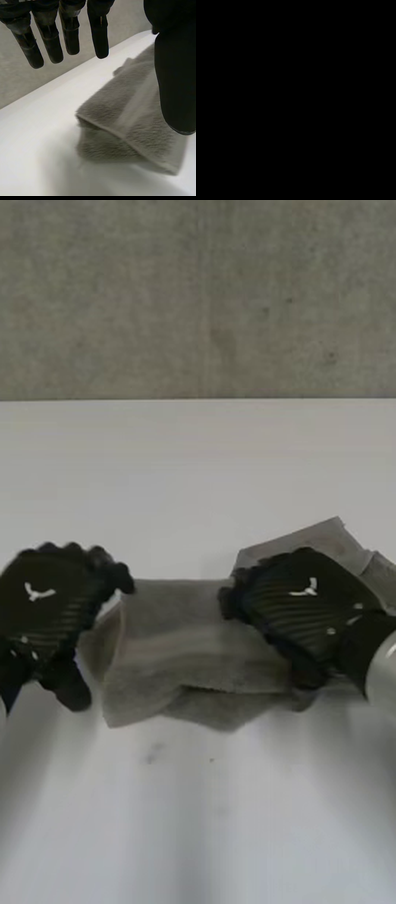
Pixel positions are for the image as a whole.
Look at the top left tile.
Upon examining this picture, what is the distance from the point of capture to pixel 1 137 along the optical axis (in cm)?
36.5

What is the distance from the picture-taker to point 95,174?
182 millimetres

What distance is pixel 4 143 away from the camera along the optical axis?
33.4cm

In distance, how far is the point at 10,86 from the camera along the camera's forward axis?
631mm

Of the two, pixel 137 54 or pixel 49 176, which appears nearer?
pixel 49 176

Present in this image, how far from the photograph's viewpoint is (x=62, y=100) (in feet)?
1.40

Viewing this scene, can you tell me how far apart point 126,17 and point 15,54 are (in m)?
0.62

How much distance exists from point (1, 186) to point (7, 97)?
48.3 cm

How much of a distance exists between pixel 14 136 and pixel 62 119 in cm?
11.4

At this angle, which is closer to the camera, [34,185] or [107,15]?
[34,185]

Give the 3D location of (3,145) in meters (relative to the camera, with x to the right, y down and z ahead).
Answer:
(-0.191, 0.096, 0.325)

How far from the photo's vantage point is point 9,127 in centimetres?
40.2

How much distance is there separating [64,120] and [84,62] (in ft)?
1.71

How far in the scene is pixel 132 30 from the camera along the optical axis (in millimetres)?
934

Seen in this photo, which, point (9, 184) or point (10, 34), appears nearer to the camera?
point (9, 184)

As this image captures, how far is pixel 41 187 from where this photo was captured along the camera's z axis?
192mm

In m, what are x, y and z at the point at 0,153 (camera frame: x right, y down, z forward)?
(-0.185, 0.105, 0.302)

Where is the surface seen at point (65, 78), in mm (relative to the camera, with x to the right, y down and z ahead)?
(-127, -77, 641)

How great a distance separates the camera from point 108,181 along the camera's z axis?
17.1 cm

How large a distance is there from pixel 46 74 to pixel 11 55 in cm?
15.0

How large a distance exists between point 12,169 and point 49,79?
20.20 inches

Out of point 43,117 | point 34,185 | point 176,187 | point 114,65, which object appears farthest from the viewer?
point 114,65

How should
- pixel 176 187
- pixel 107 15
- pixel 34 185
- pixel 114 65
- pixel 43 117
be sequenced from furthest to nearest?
pixel 107 15 > pixel 114 65 > pixel 43 117 > pixel 34 185 > pixel 176 187
